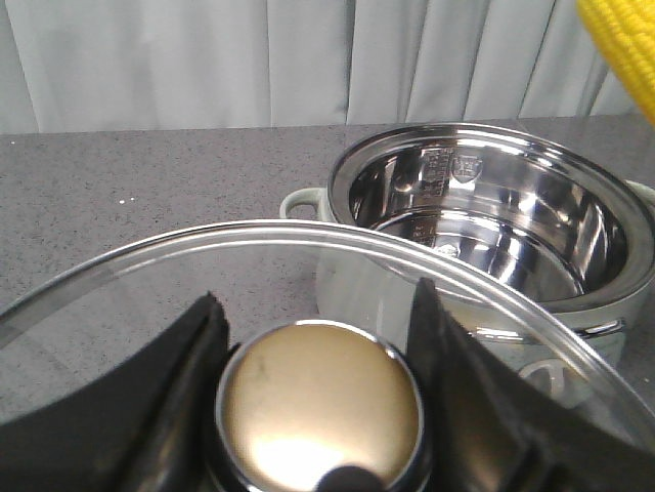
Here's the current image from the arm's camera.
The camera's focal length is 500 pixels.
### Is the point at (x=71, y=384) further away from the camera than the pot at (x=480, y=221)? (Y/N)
N.

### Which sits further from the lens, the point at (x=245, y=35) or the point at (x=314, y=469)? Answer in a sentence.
The point at (x=245, y=35) is further away.

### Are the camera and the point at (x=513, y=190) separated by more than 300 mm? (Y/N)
Y.

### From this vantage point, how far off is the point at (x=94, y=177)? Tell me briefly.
Maybe 619 mm.

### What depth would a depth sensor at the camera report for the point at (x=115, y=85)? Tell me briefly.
Somewhere near 678 mm.

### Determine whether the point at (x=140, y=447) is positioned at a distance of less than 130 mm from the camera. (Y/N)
Y.

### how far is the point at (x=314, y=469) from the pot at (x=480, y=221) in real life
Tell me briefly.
414 mm

